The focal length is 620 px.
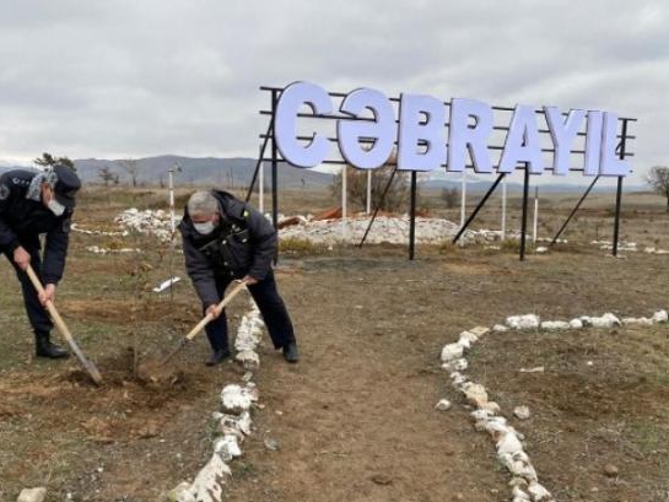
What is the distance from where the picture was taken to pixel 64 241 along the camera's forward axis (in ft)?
17.2

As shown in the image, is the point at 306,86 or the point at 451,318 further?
the point at 306,86

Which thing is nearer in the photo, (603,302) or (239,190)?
(603,302)

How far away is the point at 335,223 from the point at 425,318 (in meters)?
10.1

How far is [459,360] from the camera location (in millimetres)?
5999

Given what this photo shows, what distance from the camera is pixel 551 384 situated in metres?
5.37

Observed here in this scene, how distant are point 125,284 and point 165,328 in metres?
2.79

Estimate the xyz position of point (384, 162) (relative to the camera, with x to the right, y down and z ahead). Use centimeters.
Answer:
(99, -174, 1226)

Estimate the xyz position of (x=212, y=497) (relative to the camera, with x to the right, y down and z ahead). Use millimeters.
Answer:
(-673, 1367, 3441)

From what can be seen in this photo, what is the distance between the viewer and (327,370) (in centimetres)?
585

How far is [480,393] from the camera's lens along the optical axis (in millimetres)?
5097

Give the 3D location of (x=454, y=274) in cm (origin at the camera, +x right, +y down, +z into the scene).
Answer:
(221, 43, 1146)

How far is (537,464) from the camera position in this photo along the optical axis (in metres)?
4.07

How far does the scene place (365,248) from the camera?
1516 centimetres

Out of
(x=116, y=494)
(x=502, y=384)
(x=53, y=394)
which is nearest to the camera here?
(x=116, y=494)

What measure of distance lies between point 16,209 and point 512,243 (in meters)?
13.2

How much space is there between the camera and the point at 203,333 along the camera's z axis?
6667 mm

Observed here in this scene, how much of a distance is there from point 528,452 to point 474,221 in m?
27.3

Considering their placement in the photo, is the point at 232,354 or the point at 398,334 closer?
the point at 232,354

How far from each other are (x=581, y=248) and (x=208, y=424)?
14.6 metres

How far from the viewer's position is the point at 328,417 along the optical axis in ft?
15.6

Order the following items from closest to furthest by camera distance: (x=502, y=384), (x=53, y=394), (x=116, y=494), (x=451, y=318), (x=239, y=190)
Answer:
(x=116, y=494) → (x=53, y=394) → (x=502, y=384) → (x=451, y=318) → (x=239, y=190)

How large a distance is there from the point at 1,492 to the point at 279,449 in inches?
64.8
